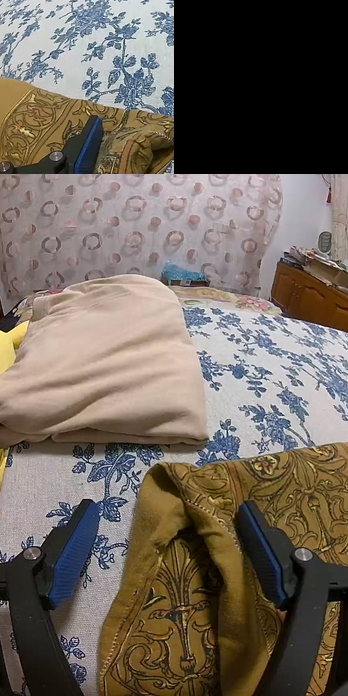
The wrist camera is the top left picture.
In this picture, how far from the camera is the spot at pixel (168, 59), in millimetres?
166 mm
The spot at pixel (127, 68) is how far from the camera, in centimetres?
17 cm
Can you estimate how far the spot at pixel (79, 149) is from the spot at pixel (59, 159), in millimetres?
13 mm
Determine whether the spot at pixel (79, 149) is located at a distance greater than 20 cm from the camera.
no
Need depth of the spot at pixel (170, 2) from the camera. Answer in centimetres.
22 cm
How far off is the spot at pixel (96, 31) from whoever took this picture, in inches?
9 in
